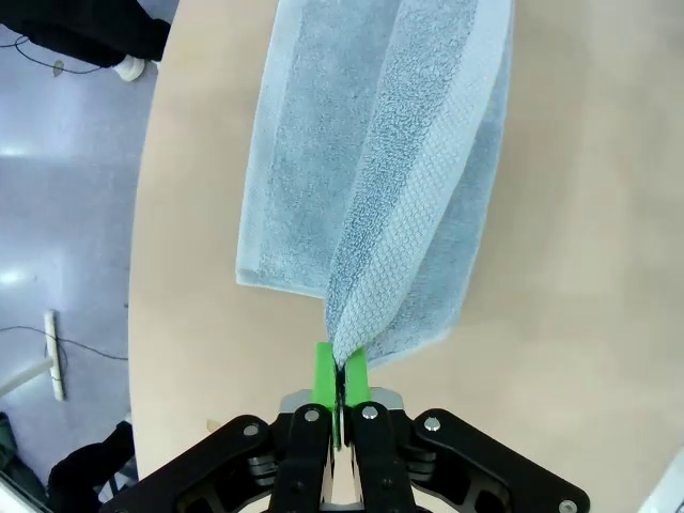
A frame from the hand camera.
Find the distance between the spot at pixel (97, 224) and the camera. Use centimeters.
133.5

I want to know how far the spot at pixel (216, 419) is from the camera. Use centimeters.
33.7

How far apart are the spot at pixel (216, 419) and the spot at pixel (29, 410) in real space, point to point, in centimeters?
235.4

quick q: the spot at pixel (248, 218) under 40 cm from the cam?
yes

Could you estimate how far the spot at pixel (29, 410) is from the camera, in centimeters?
168.7

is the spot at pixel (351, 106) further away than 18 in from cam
no

